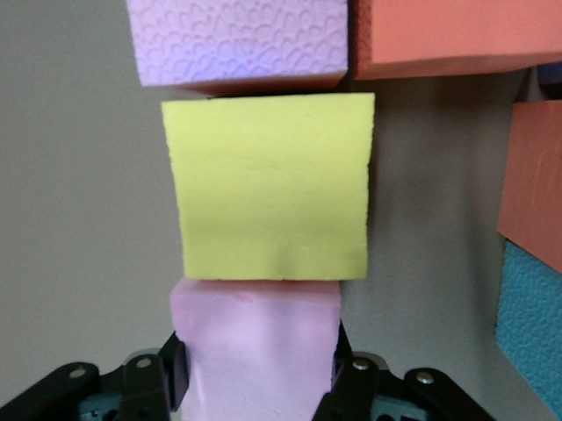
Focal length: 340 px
In terms of distance from the camera, by what margin does the point at 466,149 exceed the pink block at 254,350 (meters)? Answer in a sentence.

From the camera, the point at 466,149 is more distant than the pink block at 254,350 by 0.03 m.

If I'm looking through this camera, how far away is the yellow block at 269,186 (meters)? Answer in a sentence.

From where the picture was taken, the yellow block at 269,186 is about 0.11 m away.

The point at 209,189 vs the point at 169,184: is the first one farther from the camera? (Y/N)

N.

Quick one: depth of the point at 257,308 (meters)? Answer in a sentence.

The camera depth at the point at 257,308 is 0.12 m.

